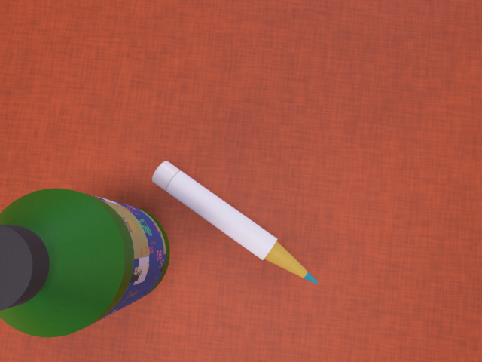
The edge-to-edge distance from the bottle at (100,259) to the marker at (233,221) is 19 mm.
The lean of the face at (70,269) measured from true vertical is 32 degrees.
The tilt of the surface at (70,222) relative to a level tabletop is 58 degrees.
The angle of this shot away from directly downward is 8 degrees.
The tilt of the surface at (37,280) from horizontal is 90 degrees.
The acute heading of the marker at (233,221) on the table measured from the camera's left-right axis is 35 degrees.
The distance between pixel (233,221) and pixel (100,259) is 118 mm.
